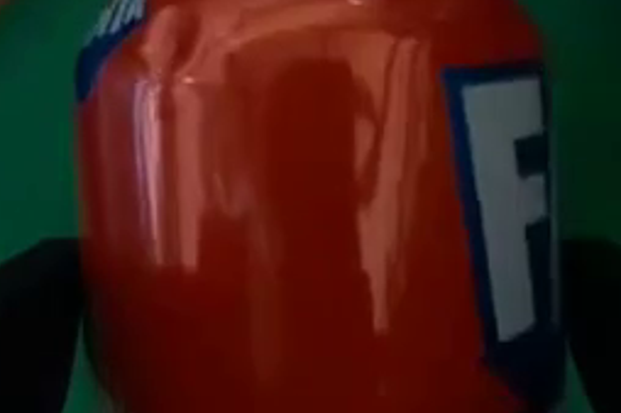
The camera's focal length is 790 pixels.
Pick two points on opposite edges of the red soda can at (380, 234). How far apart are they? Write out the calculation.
Real size ≈ 5.1 cm
Edge pixels: (80, 250), (554, 225)
Size in pixels = √((554 − 80)² + (250 − 225)²) = 475 px
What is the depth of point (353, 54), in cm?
7.4
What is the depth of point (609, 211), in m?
0.142
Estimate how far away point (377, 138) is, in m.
0.074
